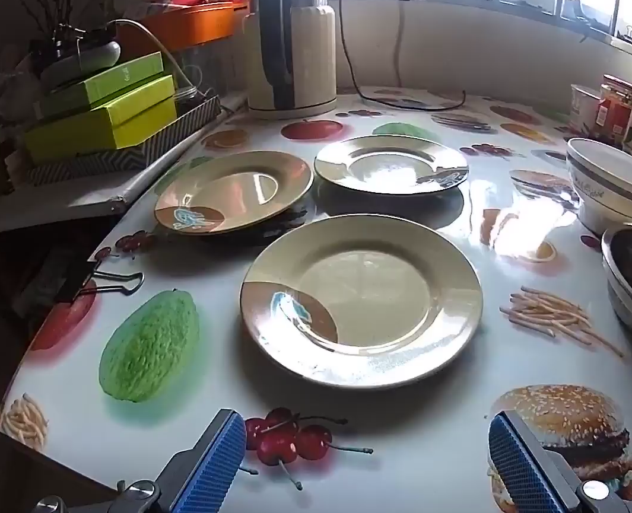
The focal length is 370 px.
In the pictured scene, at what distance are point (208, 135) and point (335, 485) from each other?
0.496 meters

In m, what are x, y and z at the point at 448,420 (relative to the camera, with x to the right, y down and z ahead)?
(0.065, 0.080, 0.157)

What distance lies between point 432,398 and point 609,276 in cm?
14.9

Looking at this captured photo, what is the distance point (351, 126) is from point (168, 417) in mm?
425

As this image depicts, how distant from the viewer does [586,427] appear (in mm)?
139

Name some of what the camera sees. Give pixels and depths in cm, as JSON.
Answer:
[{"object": "large white bowl", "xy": [618, 184], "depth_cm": 21.4}, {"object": "electric kettle", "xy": [292, 42], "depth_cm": 45.8}]

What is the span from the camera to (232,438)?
97mm

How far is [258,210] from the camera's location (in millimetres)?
306

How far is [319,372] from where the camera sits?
0.576 feet

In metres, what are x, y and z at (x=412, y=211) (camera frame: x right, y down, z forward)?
(0.081, -0.040, 0.302)

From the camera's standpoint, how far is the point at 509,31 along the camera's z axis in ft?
1.881

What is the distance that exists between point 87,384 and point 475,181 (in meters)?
0.381

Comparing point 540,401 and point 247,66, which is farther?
point 247,66

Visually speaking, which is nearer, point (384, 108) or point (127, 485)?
point (127, 485)

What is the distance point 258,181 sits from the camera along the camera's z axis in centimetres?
35.0

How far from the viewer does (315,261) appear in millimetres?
254

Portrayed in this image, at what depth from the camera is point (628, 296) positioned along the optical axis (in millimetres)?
162

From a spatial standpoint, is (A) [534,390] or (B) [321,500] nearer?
(B) [321,500]
